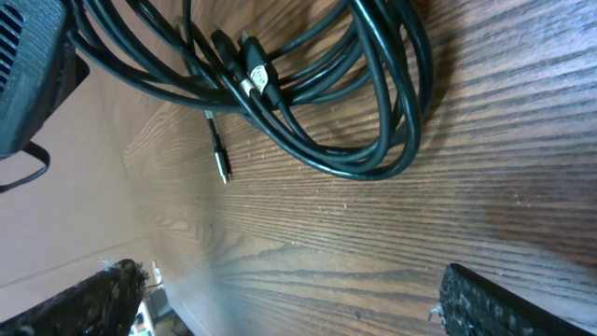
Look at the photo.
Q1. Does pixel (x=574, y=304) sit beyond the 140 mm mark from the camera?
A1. no

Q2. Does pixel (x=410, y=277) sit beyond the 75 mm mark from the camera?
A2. yes

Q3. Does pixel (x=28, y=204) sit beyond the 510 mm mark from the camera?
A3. yes

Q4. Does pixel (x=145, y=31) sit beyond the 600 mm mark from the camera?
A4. no

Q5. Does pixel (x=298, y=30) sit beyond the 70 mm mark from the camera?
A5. yes

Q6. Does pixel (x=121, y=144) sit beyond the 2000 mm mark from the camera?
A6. no

